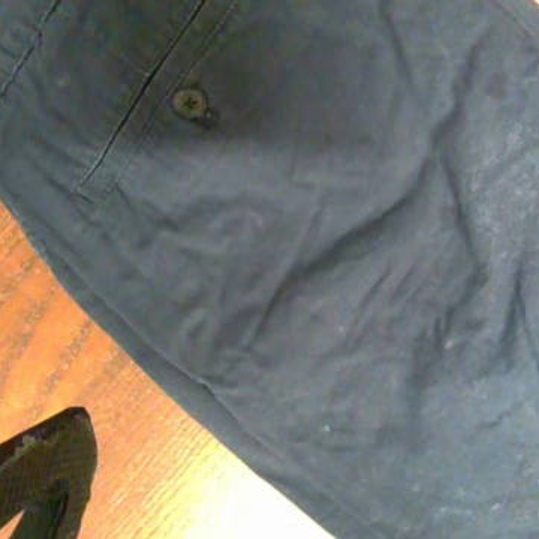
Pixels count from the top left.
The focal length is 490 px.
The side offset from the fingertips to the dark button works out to 6.9 centimeters left.
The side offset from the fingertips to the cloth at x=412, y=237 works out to 4.1 centimeters right.
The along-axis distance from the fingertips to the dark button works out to 17.7 centimeters.
